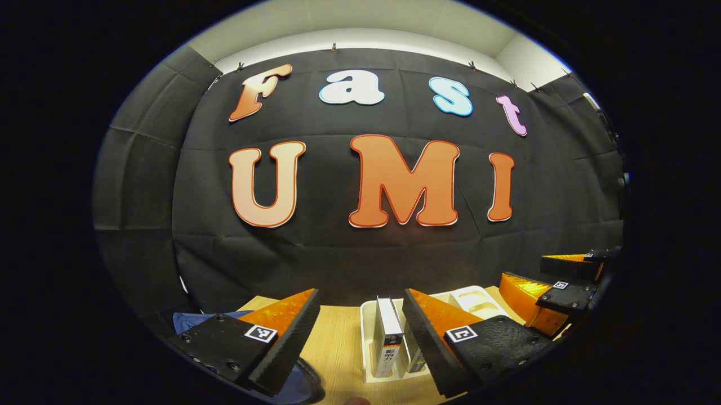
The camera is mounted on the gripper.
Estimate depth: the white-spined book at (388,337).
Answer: 225 mm
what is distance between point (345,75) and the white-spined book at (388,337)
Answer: 930 mm
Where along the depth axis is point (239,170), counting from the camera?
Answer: 563 mm
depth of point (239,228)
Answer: 586 mm
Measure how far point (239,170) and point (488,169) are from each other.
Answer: 977 mm
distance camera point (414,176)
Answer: 572 mm
